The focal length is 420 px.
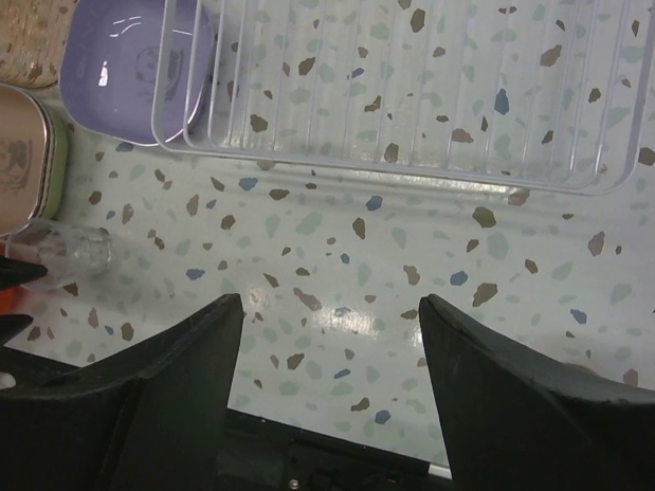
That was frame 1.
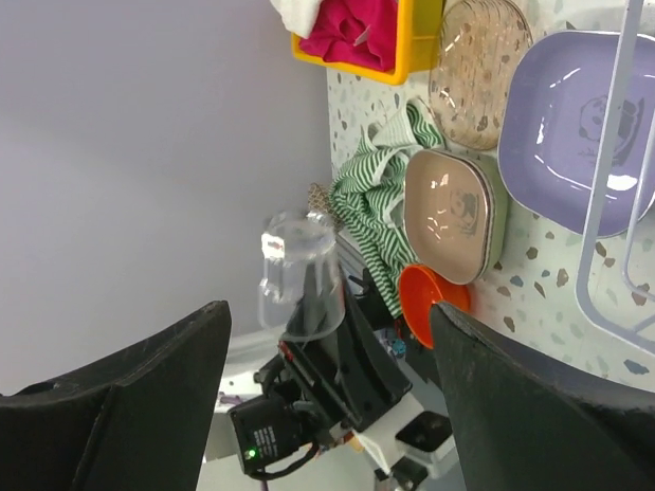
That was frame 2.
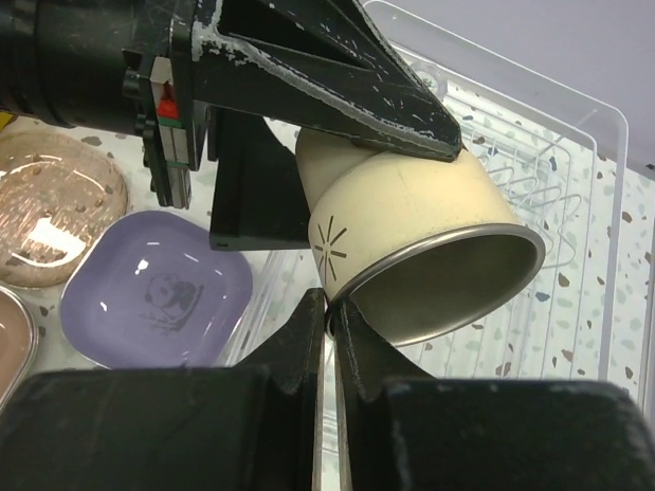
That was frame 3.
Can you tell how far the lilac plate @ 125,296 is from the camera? Roughly 15.4 inches.
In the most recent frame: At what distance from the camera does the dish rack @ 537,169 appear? Roughly 21.3 inches.
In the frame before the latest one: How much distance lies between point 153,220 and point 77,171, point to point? They're about 5.9 inches apart.
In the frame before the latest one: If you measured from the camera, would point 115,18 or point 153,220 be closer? Point 115,18 is nearer the lens.
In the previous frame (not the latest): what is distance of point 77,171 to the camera 28.3 inches, roughly.
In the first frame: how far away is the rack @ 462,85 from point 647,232 Best guess: 7.8 inches.
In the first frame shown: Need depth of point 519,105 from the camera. It's roughly 13.9 inches from the lens.
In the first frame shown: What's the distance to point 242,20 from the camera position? Around 15.4 inches.
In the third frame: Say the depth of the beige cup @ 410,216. 4.7 inches, roughly.
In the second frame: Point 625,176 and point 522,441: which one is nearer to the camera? The nearer one is point 522,441.
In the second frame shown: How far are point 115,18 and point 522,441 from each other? It's about 31.2 inches.
